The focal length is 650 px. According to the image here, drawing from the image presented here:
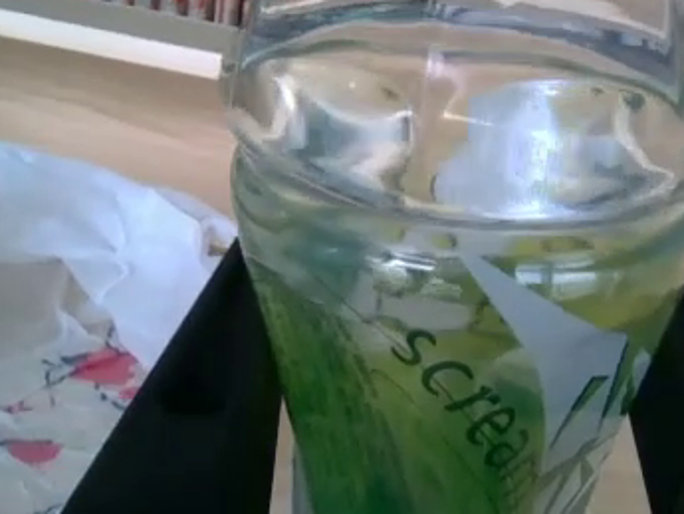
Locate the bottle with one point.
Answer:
(474, 227)

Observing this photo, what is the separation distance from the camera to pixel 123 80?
0.572 meters

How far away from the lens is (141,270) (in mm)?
434

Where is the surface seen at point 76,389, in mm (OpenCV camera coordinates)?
(-150, 76, 390)

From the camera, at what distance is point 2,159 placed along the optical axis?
0.405 metres

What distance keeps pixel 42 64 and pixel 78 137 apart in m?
0.067

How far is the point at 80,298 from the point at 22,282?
0.038 m

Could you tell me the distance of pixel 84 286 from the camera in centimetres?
43.6

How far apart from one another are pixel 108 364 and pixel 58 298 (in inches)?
2.35

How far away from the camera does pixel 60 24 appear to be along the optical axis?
472 mm

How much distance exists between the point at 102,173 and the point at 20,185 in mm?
47

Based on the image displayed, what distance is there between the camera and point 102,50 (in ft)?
1.541

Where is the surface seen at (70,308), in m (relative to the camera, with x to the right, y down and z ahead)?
(-0.170, 0.033, 0.434)

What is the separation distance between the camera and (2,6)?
19.39 inches

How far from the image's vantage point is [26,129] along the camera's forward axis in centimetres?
61.2
